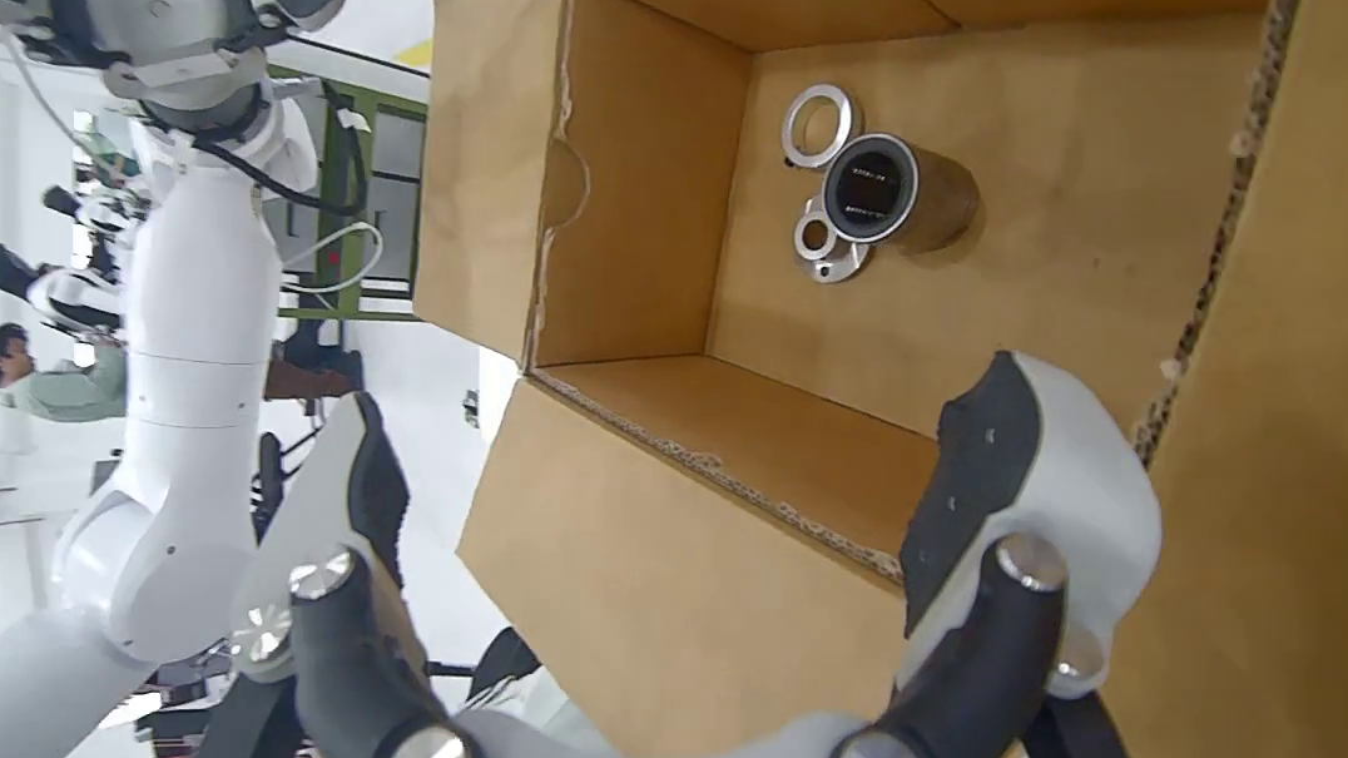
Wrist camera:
check: width of the cylinder at pixel (897, 193) < 20 mm? Write 1 for yes and 0 for no. 0
Find the depth of the cylinder at pixel (897, 193). Report lengths in mm. Leave out the unit. 278
